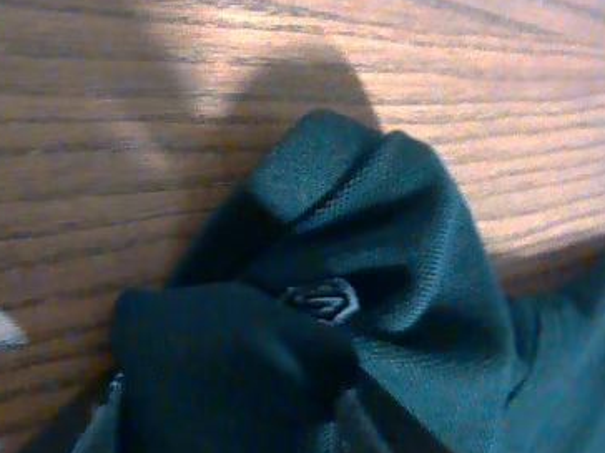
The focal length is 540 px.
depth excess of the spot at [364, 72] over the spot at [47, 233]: 2 inches.
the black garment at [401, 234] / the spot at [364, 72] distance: 2 inches.
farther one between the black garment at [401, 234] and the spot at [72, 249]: The black garment at [401, 234].
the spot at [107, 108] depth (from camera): 4 inches.
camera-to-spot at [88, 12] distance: 3 inches.
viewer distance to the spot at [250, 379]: 4 inches.
